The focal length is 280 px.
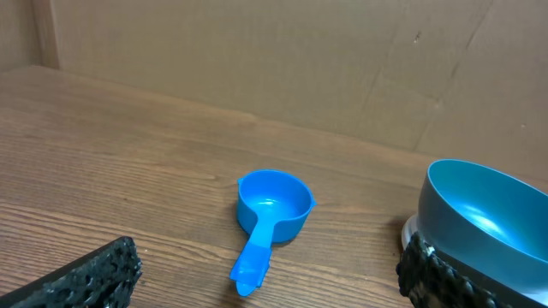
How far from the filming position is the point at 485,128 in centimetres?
60.3

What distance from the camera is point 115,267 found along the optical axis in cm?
8.3

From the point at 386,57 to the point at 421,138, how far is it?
20.5 centimetres

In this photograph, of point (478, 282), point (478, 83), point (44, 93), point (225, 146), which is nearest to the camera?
point (478, 282)

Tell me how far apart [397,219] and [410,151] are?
271mm

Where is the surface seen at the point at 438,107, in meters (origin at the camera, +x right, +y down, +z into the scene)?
(0.350, -0.101, 0.589)

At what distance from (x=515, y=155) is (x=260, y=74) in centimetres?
60.4

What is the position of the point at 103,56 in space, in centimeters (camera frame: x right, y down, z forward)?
(-36.6, -21.0, 58.7)

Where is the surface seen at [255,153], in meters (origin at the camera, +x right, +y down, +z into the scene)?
(-0.033, -0.002, 0.477)

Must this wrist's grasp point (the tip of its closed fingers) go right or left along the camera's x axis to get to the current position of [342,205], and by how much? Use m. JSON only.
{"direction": "right", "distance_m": 0.099}

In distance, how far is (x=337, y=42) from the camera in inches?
21.32

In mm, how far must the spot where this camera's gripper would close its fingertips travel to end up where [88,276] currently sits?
53

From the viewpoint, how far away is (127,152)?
40.6cm

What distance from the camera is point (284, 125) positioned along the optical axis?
601mm

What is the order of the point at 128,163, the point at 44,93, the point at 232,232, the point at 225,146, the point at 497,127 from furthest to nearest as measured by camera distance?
the point at 497,127 > the point at 44,93 > the point at 225,146 > the point at 128,163 > the point at 232,232

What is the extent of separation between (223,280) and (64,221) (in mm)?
178

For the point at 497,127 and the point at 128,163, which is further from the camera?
the point at 497,127

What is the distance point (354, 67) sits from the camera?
0.562m

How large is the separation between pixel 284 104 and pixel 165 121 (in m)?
0.248

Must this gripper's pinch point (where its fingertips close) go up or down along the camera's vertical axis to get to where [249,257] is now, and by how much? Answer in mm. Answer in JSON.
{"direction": "down", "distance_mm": 53}

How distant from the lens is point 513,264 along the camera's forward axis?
0.244 m

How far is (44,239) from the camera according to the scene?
263 millimetres

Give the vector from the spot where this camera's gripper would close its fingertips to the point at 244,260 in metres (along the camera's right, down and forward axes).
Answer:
(-0.024, 0.055, 0.136)

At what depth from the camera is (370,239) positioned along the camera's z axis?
0.352 metres

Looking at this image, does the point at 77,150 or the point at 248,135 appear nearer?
the point at 77,150

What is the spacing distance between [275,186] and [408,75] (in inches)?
15.46

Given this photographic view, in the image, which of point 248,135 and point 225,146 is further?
point 248,135
